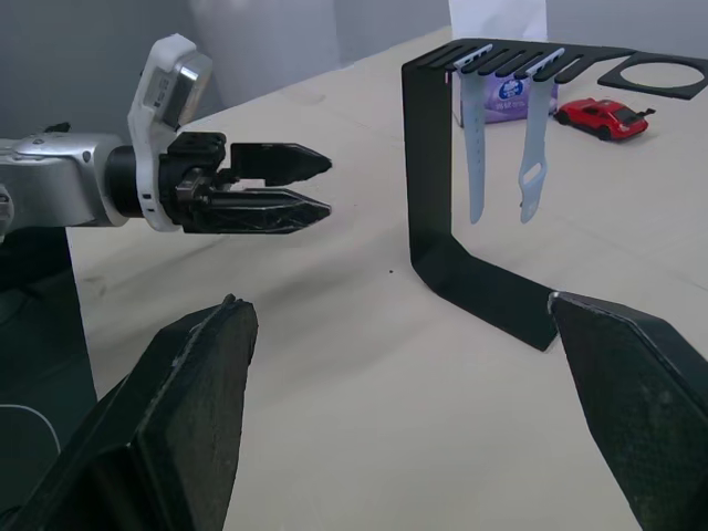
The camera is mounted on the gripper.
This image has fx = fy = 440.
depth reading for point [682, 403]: 60 mm
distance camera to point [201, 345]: 71 mm
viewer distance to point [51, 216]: 273 mm
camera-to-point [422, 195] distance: 307 mm
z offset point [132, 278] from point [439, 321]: 96 mm
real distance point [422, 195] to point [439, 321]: 91 mm
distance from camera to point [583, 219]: 368 mm
